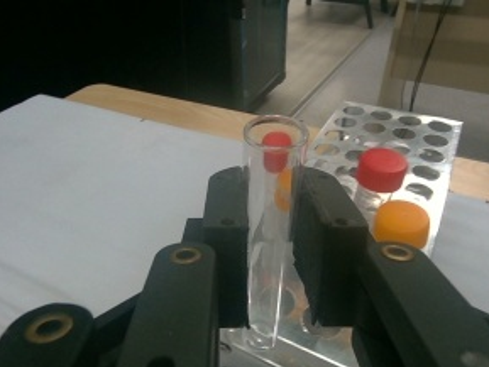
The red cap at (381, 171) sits 20 cm from the camera.
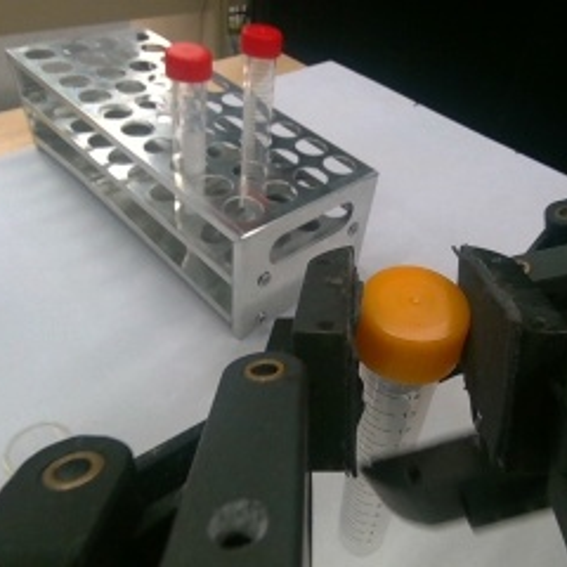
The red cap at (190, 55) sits 23 cm from the camera.
